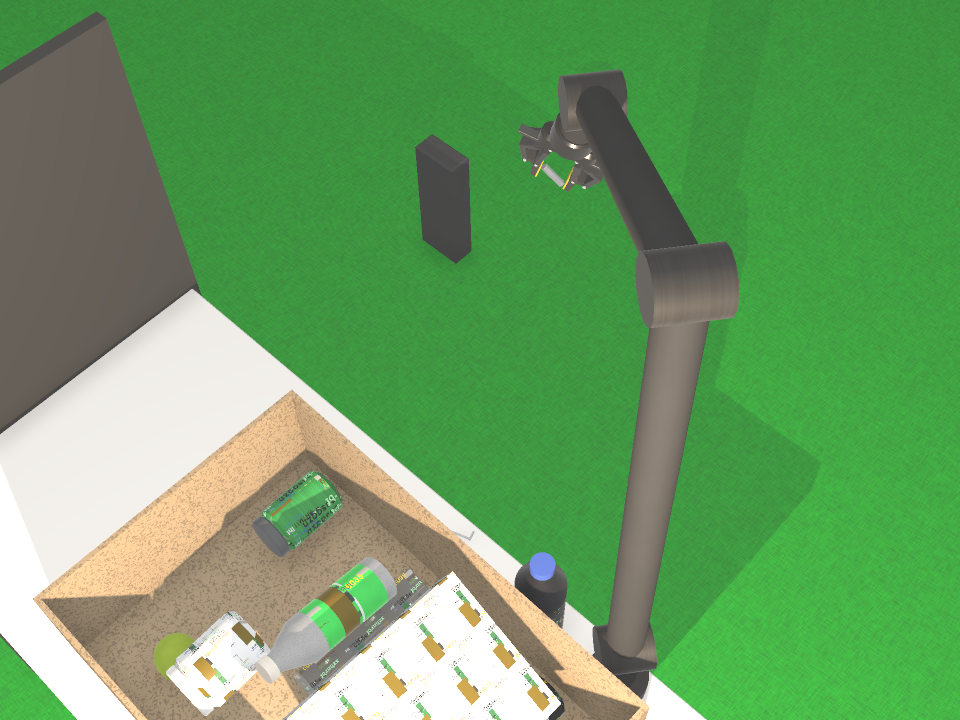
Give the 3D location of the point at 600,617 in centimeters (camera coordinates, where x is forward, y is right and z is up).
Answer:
(220.3, 22.3, -47.6)

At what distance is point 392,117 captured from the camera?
2.928 meters

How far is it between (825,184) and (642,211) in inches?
77.21

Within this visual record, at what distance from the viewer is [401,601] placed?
4.813 feet

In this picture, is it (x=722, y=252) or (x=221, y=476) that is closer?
(x=722, y=252)

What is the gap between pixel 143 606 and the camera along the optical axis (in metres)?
1.560

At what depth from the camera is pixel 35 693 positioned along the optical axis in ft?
7.008

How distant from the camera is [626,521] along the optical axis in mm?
1153

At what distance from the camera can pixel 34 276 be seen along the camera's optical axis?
1.583m

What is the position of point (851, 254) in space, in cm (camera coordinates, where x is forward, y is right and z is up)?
(267.2, 83.3, 23.7)

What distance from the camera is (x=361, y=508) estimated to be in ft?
5.368

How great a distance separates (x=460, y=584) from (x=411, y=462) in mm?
1019

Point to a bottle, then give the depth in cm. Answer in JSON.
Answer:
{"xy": [329, 618], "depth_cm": 137.3}

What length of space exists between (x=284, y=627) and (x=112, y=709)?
29.2 centimetres

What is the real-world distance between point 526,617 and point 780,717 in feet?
2.941

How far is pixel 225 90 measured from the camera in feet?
9.803

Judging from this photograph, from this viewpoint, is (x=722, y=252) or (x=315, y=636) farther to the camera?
(x=315, y=636)

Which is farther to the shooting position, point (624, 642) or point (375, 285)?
point (375, 285)
